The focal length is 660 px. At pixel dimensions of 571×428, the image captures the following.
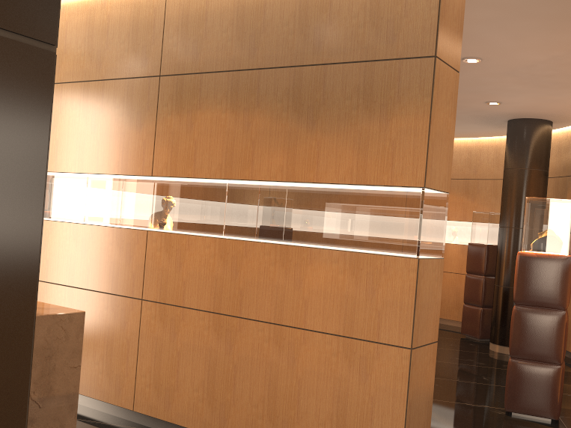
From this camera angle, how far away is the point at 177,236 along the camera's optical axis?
15.7 ft

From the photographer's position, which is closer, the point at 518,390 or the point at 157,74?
the point at 157,74

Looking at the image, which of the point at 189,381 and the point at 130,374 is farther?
the point at 130,374

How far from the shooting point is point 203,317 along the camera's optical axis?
15.1ft

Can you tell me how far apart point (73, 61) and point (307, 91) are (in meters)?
2.32

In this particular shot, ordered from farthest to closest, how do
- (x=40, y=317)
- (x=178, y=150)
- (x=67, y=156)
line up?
(x=67, y=156) > (x=178, y=150) > (x=40, y=317)

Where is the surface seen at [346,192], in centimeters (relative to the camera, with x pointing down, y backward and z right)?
(-13, -403, 37)

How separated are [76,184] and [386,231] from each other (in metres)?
2.77

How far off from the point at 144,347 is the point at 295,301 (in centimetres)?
139

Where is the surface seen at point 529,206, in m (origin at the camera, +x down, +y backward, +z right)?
(-0.06, -6.01, 2.22)

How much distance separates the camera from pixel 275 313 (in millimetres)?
4267

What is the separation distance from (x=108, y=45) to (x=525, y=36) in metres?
3.43

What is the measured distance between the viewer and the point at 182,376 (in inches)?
184

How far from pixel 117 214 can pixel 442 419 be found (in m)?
3.25

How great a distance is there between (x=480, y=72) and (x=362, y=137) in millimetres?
3454

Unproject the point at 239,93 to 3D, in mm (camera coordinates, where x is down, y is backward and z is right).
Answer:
(-821, -4529, -315)

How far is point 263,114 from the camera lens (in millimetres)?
4406

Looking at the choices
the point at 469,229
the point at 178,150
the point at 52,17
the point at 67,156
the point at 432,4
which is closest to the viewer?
the point at 52,17

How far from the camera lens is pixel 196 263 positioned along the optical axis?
466 centimetres

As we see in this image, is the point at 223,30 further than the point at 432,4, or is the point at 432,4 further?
the point at 223,30

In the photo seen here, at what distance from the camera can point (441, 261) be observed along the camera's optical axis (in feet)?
13.2

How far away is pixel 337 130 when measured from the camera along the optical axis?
4.09 meters

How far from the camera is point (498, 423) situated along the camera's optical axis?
5688mm
